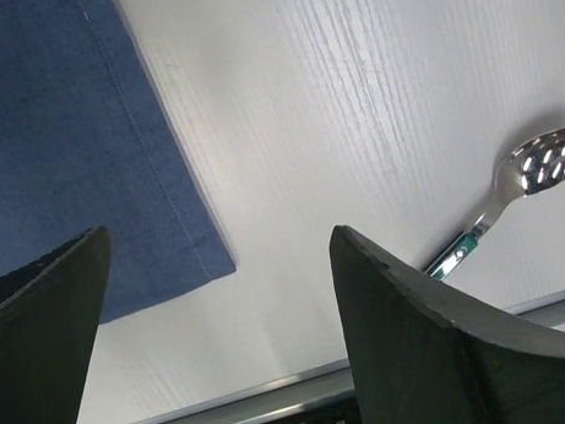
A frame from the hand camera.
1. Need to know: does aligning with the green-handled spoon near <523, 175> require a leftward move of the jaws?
Nope.
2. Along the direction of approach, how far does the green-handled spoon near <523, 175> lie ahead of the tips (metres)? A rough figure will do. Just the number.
0.11
